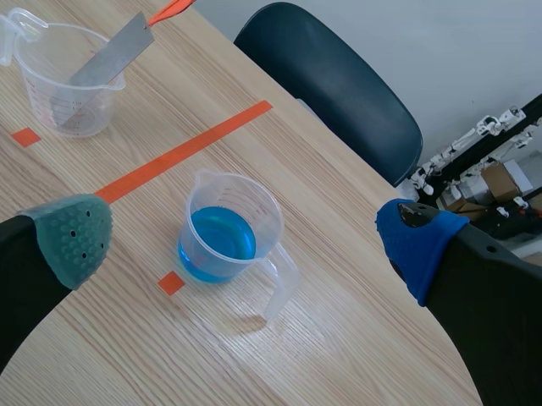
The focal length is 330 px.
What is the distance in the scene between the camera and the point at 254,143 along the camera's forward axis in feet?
1.628

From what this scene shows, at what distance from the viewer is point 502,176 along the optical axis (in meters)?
2.095

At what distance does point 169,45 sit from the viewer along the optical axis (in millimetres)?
527

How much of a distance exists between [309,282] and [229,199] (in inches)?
5.91

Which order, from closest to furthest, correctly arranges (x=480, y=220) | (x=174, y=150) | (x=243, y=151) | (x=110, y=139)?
(x=110, y=139) < (x=174, y=150) < (x=243, y=151) < (x=480, y=220)

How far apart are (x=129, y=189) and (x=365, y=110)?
46.2cm

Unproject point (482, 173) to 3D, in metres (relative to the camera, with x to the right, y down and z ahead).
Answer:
(1.336, -0.178, 2.128)

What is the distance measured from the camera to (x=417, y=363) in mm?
422

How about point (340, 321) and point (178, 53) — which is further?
point (178, 53)

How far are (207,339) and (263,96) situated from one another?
1.326 ft

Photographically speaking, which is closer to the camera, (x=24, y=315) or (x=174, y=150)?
(x=24, y=315)

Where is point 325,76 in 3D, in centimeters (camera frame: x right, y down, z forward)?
(9.8, -24.7, 65.5)

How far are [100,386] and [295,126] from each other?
1.459ft

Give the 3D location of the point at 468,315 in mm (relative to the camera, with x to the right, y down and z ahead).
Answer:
(47, 28, 80)

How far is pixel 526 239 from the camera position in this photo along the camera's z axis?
7.269 ft

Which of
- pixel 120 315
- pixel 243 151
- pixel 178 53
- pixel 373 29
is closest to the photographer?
pixel 120 315

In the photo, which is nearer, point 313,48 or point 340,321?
point 340,321

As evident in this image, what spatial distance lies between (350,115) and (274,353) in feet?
1.543

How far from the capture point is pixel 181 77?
50.0cm

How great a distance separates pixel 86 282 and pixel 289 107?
16.54 inches

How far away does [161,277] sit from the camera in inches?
13.07

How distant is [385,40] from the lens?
131.7cm

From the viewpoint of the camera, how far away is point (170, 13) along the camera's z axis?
312 millimetres
